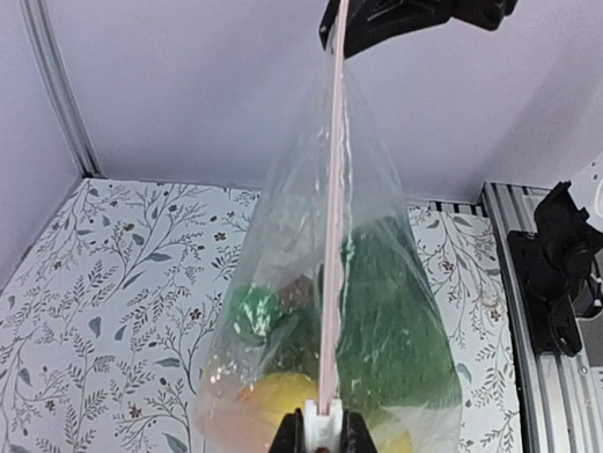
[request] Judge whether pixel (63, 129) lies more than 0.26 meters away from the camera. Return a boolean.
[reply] true
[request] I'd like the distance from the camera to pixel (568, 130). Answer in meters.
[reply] Looks like 0.513 meters.
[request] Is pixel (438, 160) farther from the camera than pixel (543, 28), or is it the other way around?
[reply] It's pixel (438, 160).
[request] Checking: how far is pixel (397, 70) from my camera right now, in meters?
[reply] About 0.504 meters from the camera.
